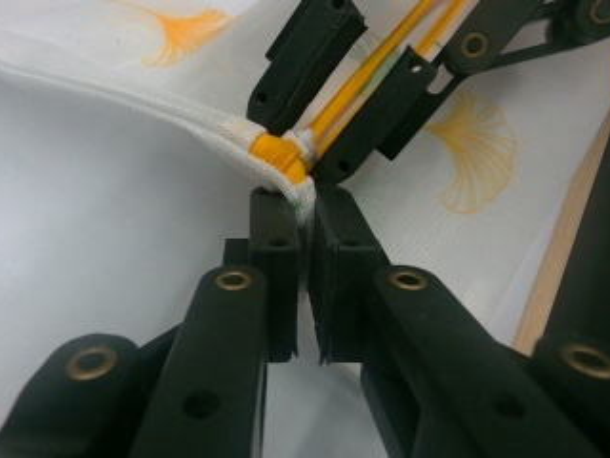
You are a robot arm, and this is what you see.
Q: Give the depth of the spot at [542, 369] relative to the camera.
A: 5.9 cm
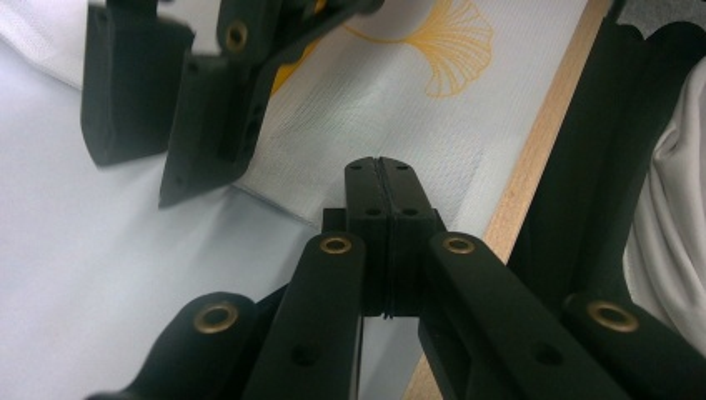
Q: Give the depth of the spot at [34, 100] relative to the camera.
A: 12.7 cm
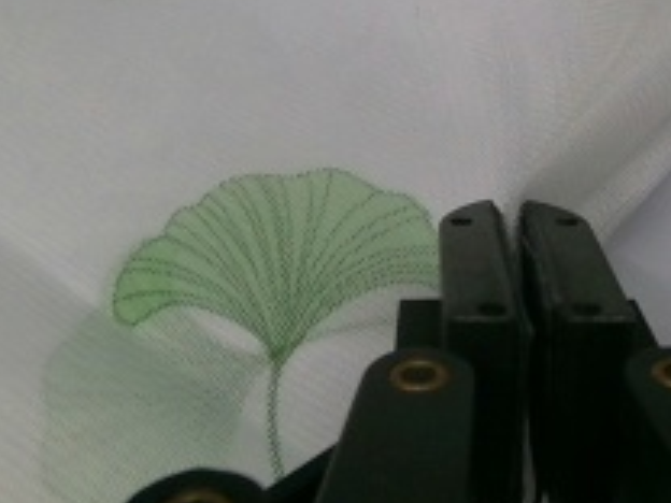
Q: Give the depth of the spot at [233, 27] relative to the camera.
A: 16.4 cm
